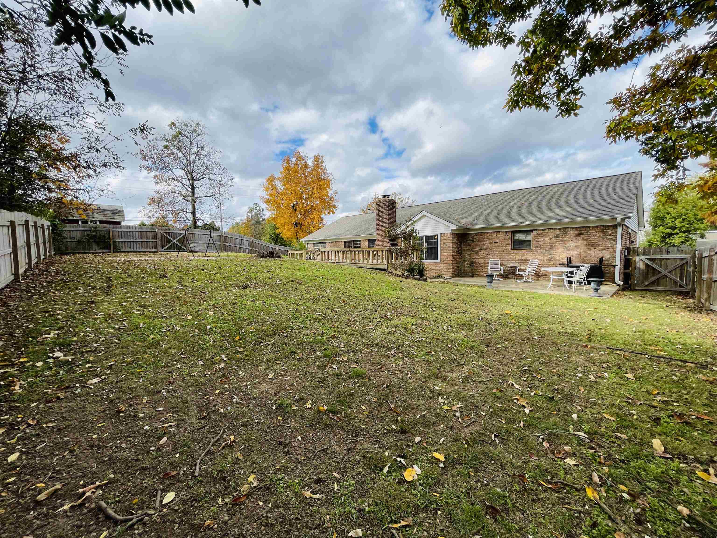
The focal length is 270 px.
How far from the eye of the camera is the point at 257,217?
5203cm

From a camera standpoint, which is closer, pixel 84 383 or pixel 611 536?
pixel 611 536

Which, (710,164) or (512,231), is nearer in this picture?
(710,164)

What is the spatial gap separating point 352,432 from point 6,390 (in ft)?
10.8

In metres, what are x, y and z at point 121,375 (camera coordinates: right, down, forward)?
(-2.63, 1.18, 3.04)

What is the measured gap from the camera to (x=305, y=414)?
8.79 feet

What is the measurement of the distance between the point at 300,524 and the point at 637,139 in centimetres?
714

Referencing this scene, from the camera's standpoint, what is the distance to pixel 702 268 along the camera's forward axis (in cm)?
769

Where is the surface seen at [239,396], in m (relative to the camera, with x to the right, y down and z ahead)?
(-1.26, 1.34, 2.89)

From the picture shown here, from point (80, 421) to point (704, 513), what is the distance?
15.2 ft

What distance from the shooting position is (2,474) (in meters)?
1.84

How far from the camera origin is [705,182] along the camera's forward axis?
4.59m

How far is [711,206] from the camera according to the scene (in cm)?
494

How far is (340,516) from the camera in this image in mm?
1739

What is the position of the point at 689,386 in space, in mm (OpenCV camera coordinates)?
(3806, 1353, 3146)

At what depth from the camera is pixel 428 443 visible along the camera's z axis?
237cm

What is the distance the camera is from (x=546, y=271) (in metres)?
13.2

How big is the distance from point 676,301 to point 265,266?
13.4 metres

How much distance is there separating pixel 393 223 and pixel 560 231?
309 inches

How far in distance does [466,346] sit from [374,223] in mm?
18027

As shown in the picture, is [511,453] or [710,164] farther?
[710,164]

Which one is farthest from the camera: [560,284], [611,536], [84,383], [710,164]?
[560,284]

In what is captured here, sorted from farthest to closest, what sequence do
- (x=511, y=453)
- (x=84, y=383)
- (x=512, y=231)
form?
(x=512, y=231) → (x=84, y=383) → (x=511, y=453)
